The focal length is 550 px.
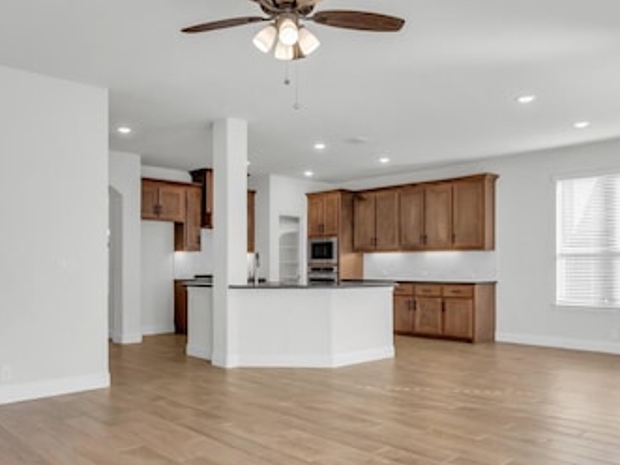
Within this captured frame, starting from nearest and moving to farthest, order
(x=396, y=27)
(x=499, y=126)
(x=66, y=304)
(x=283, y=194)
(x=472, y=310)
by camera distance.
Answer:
(x=396, y=27), (x=66, y=304), (x=499, y=126), (x=472, y=310), (x=283, y=194)

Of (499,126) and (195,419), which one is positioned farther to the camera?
(499,126)

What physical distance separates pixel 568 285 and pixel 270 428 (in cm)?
581

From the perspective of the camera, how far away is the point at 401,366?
617 centimetres

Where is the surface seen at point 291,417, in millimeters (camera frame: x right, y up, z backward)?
(-145, -1403, -4055)

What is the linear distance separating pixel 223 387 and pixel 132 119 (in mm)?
3193

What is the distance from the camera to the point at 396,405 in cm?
442

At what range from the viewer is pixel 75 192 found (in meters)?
4.86

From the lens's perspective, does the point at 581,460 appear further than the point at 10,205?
No

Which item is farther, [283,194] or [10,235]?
[283,194]

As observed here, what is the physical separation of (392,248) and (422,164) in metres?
1.57

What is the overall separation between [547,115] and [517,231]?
106 inches

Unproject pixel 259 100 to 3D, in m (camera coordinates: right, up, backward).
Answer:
(-0.52, 1.33, -5.64)

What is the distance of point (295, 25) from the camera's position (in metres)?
3.08

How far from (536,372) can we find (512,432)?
2462 mm

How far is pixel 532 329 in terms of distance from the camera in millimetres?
8272

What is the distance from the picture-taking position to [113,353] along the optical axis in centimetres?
701

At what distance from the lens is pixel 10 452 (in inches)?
125

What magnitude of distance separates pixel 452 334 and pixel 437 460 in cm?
554

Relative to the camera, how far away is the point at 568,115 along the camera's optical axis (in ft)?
20.5

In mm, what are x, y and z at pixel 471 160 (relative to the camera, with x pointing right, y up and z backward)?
(2560, 1130, -8892)

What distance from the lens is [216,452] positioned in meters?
3.24

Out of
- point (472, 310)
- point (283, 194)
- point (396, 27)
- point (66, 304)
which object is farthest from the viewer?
point (283, 194)
